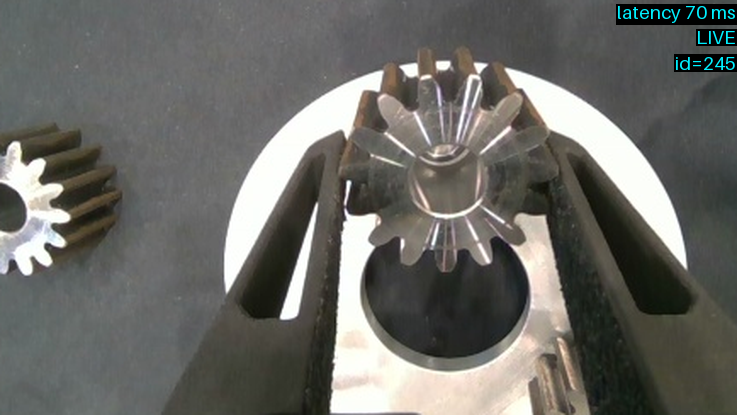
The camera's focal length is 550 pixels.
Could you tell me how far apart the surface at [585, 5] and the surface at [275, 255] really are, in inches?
4.3
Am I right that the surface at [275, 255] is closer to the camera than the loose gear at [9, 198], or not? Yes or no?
Yes.
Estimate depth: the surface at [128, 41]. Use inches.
6.6
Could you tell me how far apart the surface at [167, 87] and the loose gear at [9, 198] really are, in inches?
2.2
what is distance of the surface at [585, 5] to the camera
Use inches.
5.6
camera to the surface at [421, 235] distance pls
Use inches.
4.3
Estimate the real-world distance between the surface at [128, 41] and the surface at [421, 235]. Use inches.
4.6
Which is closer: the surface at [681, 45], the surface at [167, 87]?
surface at [681, 45]
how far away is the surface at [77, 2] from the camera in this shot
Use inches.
6.6
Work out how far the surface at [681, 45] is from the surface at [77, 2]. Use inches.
6.9
